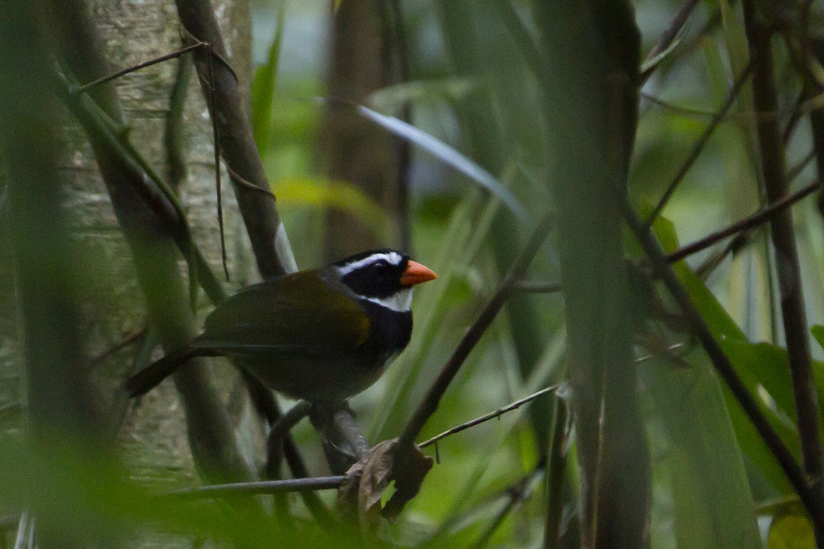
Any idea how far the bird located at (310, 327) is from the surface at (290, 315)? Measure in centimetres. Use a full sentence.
Measured point to point, the bird located at (310, 327) and the surface at (290, 315) are 1.6 cm apart.

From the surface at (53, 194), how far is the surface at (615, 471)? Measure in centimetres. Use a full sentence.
Measured in 3D, the distance from the surface at (53, 194) to the surface at (615, 471) is 14.9 cm.

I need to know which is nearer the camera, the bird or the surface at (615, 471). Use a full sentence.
Between the bird and the surface at (615, 471), the one more in the foreground is the surface at (615, 471).

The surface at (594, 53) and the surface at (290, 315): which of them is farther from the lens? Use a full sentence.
Depth comparison of the surface at (594, 53) and the surface at (290, 315): the farther is the surface at (290, 315).

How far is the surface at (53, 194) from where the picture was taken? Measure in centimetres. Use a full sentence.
From the lens, the surface at (53, 194) is about 25.5 cm away.

